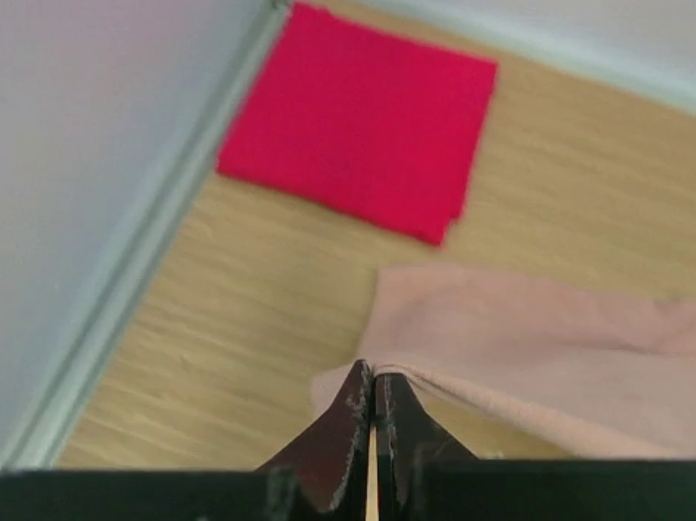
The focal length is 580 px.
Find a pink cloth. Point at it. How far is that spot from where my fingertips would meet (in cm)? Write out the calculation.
Where the fingertips would meet: pixel (377, 374), depth ≈ 14.9 cm
Pink cloth: pixel (361, 118), depth ≈ 57.2 cm
Forward = object depth − fingertip depth = 57.2 − 14.9 = 42.3 cm
Right of the fingertips ≈ -2.5 cm
Down from the fingertips ≈ -20.3 cm
Distance = √(forward² + right² + down²) = √(42.3² + (-2.5)² + (-20.3)²) = 47.0 cm
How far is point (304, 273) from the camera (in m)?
0.522
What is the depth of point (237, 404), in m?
0.476
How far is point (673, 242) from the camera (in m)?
0.570
